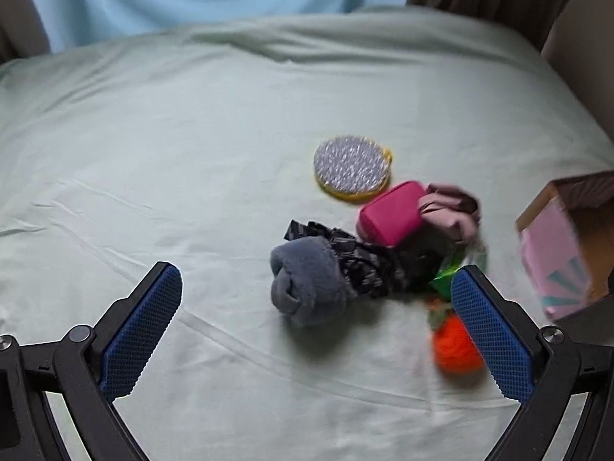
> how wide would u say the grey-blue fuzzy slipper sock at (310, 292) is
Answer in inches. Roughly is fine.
It's about 3 inches across.
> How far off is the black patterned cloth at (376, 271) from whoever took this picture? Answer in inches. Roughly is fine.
Close to 13 inches.
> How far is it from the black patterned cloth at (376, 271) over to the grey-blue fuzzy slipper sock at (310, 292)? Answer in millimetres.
Roughly 84 millimetres.
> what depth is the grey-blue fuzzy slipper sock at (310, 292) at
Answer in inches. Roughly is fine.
Its depth is about 11 inches.
